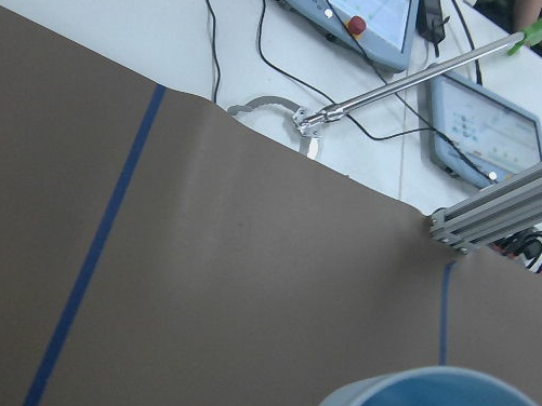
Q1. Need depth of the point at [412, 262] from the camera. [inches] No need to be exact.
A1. 23 in

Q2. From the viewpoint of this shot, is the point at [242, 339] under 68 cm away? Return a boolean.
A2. true

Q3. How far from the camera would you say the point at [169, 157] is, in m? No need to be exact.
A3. 0.49 m

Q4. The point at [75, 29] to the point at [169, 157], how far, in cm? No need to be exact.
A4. 25 cm

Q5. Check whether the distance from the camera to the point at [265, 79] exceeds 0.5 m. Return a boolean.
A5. true

